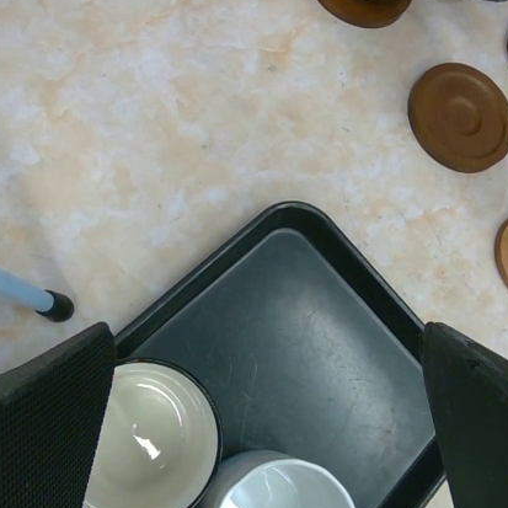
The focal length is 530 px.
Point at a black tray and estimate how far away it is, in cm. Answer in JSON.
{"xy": [285, 324], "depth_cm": 41.5}
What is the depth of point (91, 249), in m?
0.390
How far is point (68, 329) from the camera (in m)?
0.373
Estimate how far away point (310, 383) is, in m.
0.409
